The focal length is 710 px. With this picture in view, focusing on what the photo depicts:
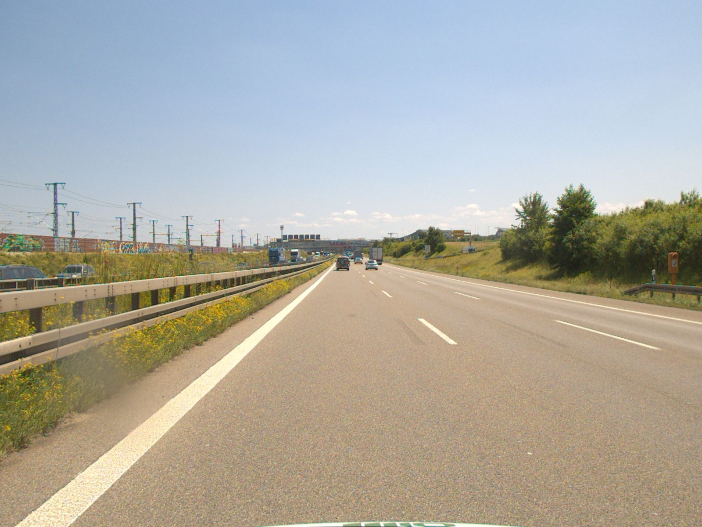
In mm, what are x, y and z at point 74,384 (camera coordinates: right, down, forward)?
(-2687, 1124, 6933)

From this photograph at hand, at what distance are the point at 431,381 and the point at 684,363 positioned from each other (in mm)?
4495

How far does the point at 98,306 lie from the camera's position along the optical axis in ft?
38.1

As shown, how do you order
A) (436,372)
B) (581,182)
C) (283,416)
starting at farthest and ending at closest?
1. (581,182)
2. (436,372)
3. (283,416)

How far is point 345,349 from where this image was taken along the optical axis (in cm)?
1216

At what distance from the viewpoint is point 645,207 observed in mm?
58604

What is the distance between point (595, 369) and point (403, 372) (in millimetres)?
2817

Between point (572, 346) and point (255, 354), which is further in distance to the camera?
point (572, 346)

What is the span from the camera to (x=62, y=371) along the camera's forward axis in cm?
751

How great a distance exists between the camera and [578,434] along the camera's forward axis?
20.7ft

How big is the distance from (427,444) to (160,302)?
8449 millimetres

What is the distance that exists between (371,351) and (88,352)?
5056mm

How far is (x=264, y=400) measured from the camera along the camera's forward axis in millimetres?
7841

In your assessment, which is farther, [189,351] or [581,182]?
[581,182]

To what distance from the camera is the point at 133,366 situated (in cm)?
872

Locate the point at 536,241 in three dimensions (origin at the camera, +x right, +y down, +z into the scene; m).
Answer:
(20.41, -2.27, 77.61)

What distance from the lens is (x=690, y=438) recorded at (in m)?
6.21

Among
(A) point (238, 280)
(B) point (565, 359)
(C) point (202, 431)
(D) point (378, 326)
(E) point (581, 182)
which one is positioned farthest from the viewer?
(E) point (581, 182)

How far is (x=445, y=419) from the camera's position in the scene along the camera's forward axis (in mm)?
6866

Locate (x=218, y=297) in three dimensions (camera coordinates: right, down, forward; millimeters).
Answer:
(-3337, 814, 17849)

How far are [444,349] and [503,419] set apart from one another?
5.35 metres

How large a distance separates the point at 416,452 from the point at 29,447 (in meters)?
3.14
